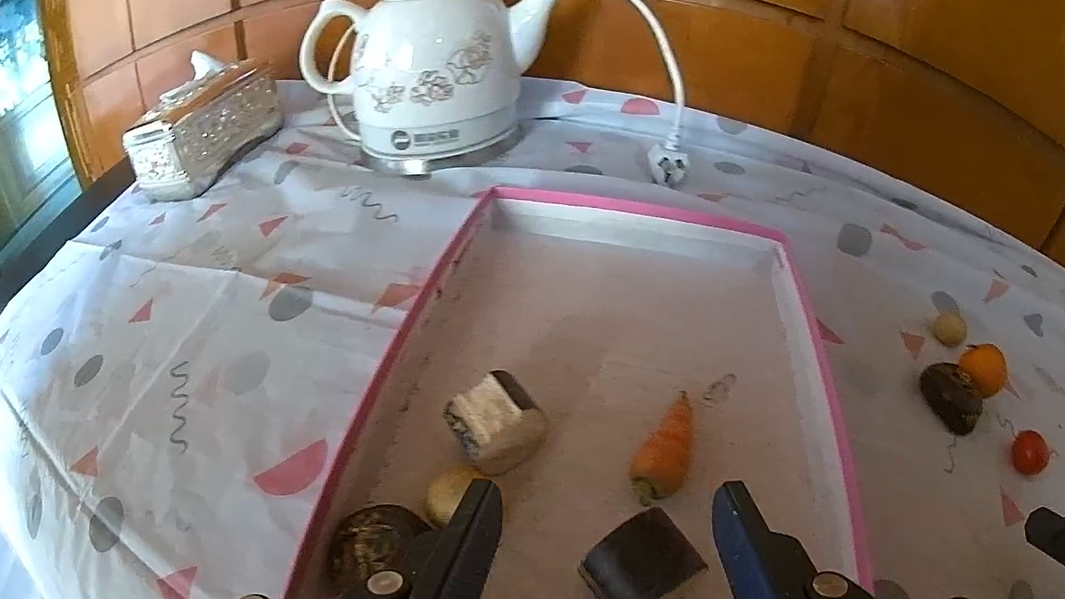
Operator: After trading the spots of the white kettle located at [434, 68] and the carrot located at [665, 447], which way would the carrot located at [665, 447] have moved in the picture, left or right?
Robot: left
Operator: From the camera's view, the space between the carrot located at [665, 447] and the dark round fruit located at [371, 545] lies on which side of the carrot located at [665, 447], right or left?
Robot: left
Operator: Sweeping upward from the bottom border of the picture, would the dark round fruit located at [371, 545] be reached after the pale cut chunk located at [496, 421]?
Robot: no
